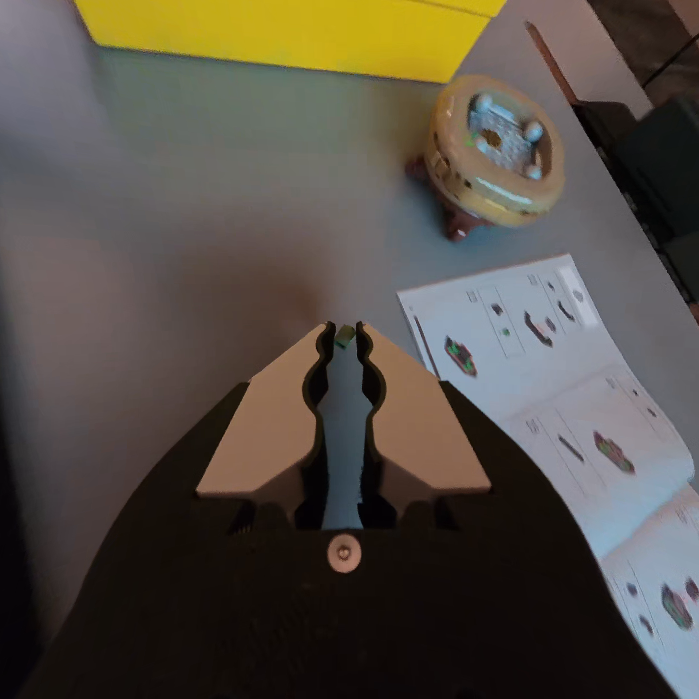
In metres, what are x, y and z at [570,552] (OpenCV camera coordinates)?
(0.040, 0.037, 0.054)

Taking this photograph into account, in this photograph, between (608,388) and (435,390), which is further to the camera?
(608,388)

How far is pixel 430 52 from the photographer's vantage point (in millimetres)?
232

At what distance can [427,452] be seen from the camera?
7.2 cm

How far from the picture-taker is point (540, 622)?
0.140ft

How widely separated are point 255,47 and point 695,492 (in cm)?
44.7

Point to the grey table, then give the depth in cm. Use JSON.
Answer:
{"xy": [189, 189], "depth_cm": 16.9}

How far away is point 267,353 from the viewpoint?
0.515ft

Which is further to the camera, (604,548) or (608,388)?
(608,388)

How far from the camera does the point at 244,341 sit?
0.509ft

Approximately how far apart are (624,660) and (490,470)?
0.03m

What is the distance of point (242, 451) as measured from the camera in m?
0.07

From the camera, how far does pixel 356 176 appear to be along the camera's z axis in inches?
8.19

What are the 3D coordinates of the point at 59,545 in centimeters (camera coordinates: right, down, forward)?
(-11.2, 7.6, 11.3)

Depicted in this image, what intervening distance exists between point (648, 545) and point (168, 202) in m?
0.36

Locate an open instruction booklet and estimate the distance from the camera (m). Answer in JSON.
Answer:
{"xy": [567, 416], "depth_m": 0.201}

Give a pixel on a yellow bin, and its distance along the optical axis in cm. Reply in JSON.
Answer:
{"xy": [283, 34], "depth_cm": 19.3}

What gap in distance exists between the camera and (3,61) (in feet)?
0.51

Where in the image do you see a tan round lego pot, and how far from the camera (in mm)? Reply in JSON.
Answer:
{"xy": [495, 155], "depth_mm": 184}

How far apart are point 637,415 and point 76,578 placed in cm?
33.6

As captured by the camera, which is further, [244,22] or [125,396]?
[244,22]
